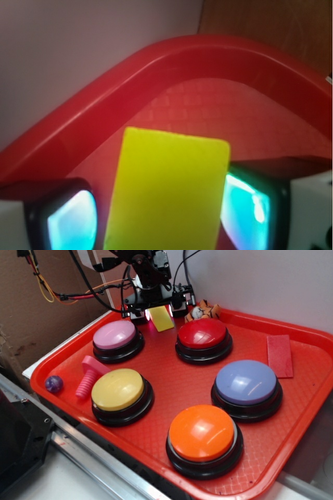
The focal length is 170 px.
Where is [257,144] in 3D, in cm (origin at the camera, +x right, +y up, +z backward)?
(4.3, -0.8, -7.2)

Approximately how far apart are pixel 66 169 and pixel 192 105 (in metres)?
0.061

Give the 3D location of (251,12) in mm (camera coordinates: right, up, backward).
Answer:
(45, 56, -77)

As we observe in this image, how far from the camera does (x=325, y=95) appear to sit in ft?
0.225

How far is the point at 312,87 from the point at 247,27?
0.042 m

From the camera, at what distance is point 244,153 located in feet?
0.233

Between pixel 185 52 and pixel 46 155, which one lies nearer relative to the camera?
pixel 46 155

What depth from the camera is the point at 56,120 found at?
0.063m

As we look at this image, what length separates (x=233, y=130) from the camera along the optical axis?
0.075m

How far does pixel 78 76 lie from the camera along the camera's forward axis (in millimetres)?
67

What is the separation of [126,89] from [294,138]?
78 mm

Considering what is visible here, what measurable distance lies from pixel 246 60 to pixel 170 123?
0.159ft

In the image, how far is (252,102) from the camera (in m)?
0.081

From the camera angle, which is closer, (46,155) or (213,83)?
(46,155)

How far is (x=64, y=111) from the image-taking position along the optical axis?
0.213 feet

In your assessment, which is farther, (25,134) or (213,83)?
(213,83)

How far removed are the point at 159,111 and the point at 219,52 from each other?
4.2 cm

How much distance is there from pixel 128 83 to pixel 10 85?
0.136 feet

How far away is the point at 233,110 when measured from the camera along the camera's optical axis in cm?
8.0

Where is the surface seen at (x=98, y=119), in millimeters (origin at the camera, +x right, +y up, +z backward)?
(-24, 3, -69)

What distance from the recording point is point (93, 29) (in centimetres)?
6.2
